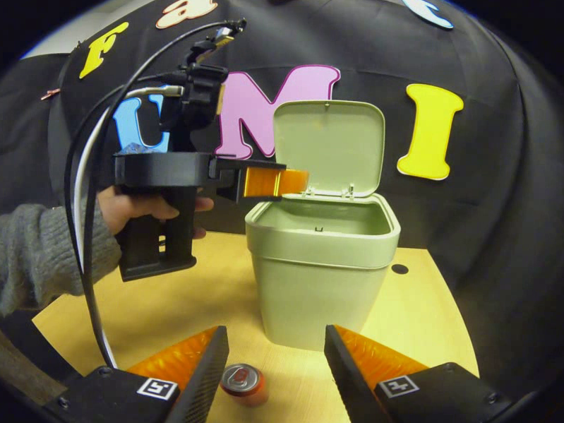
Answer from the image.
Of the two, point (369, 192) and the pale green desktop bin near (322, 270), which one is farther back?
point (369, 192)
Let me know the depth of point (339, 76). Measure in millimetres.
about 439 mm
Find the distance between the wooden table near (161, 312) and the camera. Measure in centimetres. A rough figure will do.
about 43 cm
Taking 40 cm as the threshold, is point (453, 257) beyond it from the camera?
yes
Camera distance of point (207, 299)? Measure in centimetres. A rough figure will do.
about 48 cm
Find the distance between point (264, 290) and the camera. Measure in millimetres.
about 304 mm
